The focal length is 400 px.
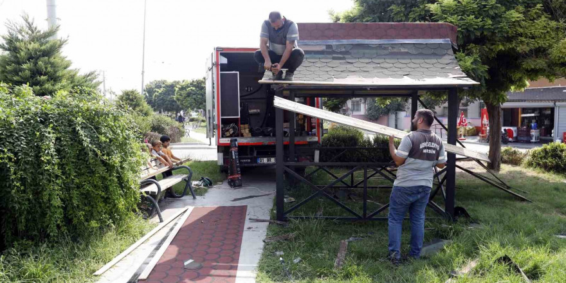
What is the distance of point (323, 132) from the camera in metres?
14.9

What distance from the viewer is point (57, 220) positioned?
4.34 meters

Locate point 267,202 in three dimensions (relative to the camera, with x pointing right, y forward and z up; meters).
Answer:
(-0.29, 7.71, -1.19)

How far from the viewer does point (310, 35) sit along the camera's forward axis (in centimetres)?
700

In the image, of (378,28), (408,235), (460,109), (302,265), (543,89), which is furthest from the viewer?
(460,109)

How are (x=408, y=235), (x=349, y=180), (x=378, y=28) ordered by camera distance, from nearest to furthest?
(x=408, y=235), (x=378, y=28), (x=349, y=180)

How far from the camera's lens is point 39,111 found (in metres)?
4.48

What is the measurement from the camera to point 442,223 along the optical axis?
578 centimetres

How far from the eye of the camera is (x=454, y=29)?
720cm

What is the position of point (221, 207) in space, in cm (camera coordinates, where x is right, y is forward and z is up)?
(-114, 737, -122)

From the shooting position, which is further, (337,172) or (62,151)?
(337,172)

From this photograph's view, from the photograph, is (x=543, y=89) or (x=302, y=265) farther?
(x=543, y=89)

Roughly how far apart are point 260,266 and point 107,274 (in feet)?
5.38

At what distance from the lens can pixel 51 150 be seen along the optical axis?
428 centimetres

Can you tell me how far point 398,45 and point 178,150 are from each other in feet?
50.9

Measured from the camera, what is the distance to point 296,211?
6.52 meters

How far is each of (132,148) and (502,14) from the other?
773cm

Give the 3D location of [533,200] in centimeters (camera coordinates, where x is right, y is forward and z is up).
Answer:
(477, 755, -113)

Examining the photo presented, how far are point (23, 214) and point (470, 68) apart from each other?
24.5 feet

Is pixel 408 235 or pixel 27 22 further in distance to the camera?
pixel 27 22

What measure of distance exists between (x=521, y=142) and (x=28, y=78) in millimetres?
28277

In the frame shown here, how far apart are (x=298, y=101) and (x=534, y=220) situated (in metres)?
6.42

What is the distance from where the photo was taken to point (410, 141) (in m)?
4.45
